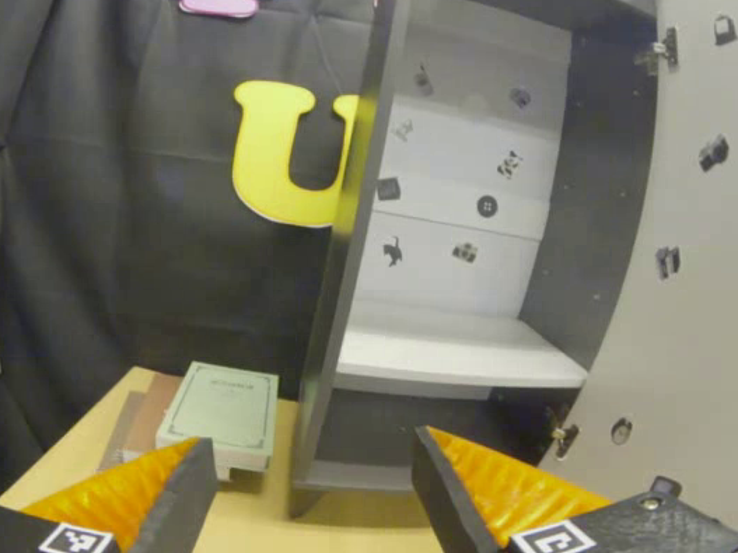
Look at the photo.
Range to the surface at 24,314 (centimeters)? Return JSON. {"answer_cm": 79.4}
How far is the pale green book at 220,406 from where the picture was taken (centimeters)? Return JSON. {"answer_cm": 70.1}
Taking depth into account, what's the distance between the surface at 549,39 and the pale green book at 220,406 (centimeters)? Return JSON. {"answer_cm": 96.0}
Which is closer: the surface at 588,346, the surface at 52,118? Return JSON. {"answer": "surface at 588,346"}
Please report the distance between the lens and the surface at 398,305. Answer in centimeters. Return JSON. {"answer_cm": 77.8}
